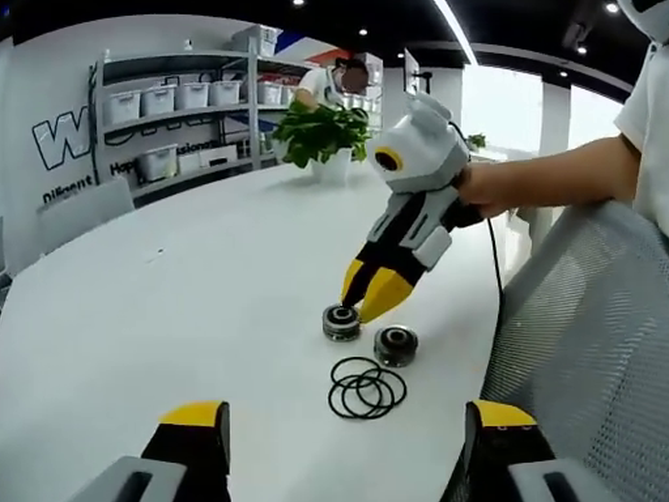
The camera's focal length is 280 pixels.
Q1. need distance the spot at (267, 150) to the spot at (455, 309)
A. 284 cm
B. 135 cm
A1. A

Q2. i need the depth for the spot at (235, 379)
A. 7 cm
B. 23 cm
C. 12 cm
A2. B

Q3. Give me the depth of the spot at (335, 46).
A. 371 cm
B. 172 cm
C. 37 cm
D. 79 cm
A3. A

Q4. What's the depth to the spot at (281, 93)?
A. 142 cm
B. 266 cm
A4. B

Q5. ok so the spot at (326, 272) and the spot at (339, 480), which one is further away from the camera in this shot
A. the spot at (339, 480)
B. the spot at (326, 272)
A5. B

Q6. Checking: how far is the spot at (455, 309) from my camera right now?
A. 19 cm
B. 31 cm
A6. B

